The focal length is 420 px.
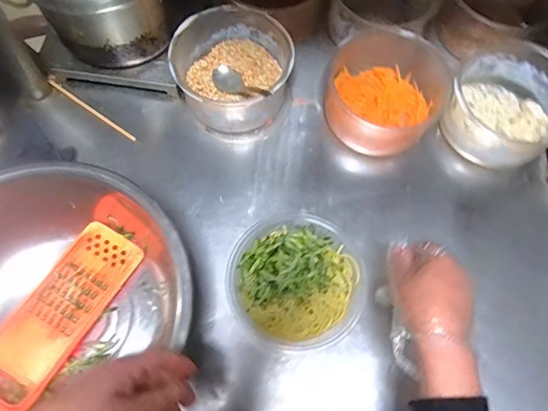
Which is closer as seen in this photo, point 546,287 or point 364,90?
point 546,287

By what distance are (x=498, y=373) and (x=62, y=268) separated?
0.579 m

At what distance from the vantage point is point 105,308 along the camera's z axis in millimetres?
549

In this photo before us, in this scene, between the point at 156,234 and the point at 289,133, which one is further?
the point at 289,133

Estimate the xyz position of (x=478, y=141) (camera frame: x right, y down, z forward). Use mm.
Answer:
(300, -94, 619)

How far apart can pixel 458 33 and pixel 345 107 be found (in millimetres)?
210

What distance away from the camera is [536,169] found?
642 mm

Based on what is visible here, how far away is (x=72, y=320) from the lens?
1.713ft

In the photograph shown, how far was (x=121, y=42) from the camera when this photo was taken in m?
0.615

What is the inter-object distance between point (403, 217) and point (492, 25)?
321 mm

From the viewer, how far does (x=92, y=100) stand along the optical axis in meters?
0.691

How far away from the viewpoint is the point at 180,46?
0.642 metres

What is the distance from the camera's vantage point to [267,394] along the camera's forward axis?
20.64 inches

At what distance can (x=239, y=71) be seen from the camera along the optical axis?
680mm

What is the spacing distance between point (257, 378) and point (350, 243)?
22.0 cm

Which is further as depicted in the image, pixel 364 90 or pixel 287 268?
pixel 364 90

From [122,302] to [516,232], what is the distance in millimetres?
562

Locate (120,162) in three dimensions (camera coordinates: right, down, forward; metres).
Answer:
(-0.250, -0.070, 0.686)

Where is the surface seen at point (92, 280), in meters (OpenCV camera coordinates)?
(-0.236, 0.097, 0.547)

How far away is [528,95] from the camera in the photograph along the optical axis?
690 millimetres

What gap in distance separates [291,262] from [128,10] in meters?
0.415

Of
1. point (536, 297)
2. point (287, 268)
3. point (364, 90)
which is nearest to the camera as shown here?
point (287, 268)

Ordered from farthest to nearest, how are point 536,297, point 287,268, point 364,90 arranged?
point 364,90, point 536,297, point 287,268
